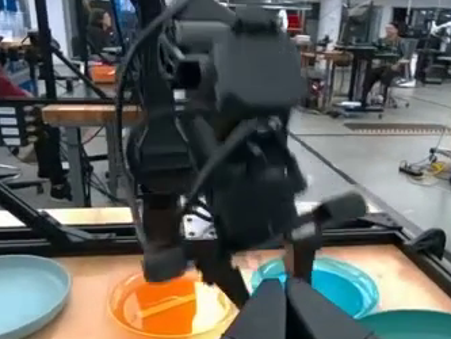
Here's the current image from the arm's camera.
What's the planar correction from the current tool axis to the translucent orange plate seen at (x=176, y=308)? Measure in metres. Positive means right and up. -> (-0.078, -0.201)
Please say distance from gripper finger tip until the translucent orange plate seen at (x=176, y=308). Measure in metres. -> 0.404
